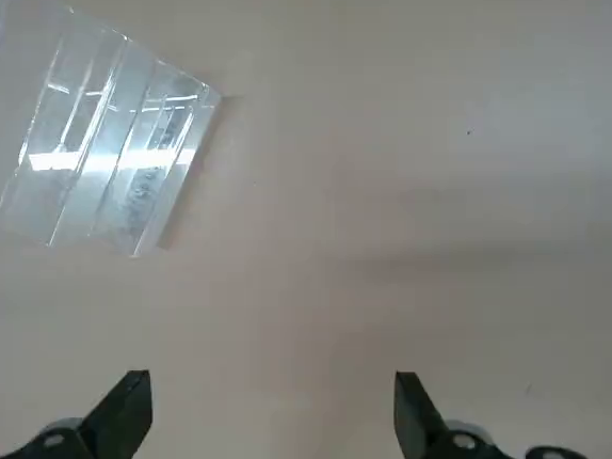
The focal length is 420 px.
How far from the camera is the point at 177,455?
0.64m

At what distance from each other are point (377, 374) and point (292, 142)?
0.36 metres

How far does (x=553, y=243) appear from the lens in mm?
587

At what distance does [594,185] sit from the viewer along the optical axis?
1.890 ft

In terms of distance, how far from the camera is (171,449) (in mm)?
634

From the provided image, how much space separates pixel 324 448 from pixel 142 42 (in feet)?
2.13

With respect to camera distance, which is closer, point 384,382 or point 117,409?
point 117,409

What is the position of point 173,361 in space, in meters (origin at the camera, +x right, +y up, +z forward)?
(-0.202, -0.200, 0.615)

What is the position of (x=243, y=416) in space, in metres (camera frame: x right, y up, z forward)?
(-0.097, -0.290, 0.626)

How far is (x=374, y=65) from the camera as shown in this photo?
56.0 cm

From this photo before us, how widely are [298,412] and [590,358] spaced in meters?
0.44

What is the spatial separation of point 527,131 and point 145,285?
57.9 cm

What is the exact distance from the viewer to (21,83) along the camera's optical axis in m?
0.51

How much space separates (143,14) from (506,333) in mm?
677

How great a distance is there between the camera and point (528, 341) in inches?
23.80

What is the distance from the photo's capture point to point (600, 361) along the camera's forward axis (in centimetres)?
60.6

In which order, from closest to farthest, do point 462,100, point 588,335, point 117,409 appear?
point 117,409 < point 462,100 < point 588,335

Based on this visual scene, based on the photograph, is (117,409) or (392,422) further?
(392,422)

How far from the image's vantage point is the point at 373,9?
0.55 metres

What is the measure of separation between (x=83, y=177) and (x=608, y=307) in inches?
29.12

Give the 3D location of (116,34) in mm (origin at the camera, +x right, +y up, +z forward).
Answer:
(-253, 260, 553)

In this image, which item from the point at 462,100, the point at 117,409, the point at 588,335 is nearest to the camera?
the point at 117,409

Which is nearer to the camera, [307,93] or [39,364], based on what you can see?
[307,93]
